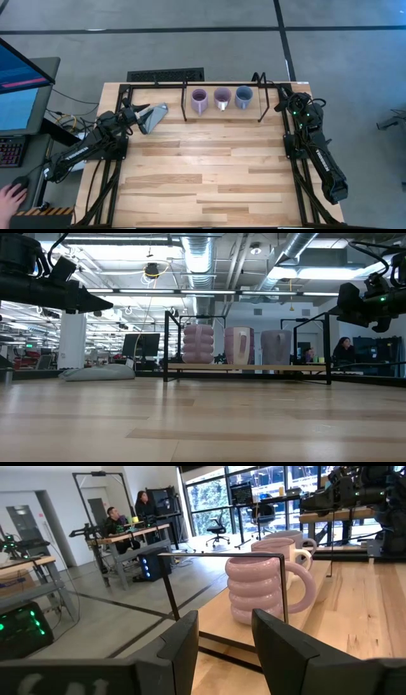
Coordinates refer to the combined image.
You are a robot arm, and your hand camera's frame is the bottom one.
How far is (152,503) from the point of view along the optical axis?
3.864 meters

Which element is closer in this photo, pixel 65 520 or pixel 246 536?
pixel 246 536

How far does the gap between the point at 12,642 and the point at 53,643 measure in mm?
327

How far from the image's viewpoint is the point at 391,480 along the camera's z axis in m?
0.519

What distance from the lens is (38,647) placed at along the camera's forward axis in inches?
82.94

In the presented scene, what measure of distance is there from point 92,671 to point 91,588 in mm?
4312

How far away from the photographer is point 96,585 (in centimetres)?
387.8

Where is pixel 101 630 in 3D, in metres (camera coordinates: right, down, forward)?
(-1.151, 0.530, 2.278)

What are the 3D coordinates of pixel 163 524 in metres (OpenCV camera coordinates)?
(-0.705, -0.991, 3.523)

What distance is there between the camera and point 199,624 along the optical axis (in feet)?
1.228

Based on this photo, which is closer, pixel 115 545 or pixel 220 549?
pixel 115 545

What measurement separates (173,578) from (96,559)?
1387 millimetres

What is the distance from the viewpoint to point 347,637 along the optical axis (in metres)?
0.340

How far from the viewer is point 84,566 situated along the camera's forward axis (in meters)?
5.577

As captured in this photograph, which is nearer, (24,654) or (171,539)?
(24,654)

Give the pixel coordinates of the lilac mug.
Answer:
[260, 590]

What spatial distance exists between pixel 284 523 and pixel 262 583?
4.172m

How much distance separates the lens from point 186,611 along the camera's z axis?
90.92 inches
